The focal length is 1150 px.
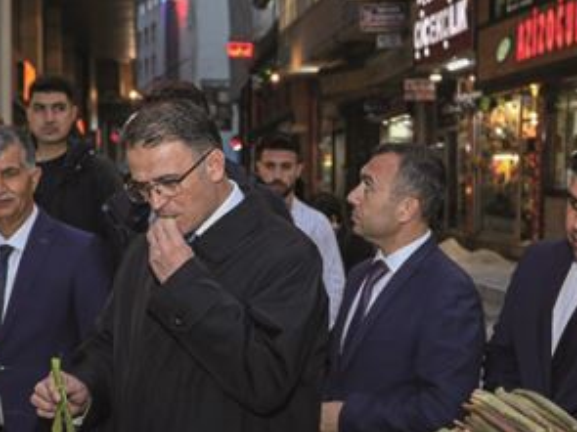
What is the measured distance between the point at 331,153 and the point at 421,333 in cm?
4030

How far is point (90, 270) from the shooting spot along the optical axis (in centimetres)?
424

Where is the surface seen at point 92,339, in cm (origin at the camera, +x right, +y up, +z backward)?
(-62, -39, -357)

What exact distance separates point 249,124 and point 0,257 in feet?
206

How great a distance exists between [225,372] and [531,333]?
1469 millimetres

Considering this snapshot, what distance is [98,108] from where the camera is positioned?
202 ft

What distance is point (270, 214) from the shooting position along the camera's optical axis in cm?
325

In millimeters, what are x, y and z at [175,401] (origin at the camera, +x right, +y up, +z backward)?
(-302, -495, -3018)

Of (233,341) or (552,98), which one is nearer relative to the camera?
(233,341)

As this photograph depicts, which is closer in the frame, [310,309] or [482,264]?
[310,309]

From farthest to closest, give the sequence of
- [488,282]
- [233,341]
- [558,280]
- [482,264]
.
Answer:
[482,264], [488,282], [558,280], [233,341]

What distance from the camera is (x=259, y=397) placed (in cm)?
286

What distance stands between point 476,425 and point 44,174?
3.69 m

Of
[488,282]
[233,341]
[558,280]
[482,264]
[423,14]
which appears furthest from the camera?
[423,14]

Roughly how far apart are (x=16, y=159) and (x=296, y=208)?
9.86 feet

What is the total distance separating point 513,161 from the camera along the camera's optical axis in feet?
81.8

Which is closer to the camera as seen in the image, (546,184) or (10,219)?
(10,219)

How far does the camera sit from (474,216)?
27580 mm

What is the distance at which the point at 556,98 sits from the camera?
2302 centimetres

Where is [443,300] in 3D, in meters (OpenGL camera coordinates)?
(0.49, -0.27, -3.72)

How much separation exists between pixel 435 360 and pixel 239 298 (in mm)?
879

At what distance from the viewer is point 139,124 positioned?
300 cm

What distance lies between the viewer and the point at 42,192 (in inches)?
230
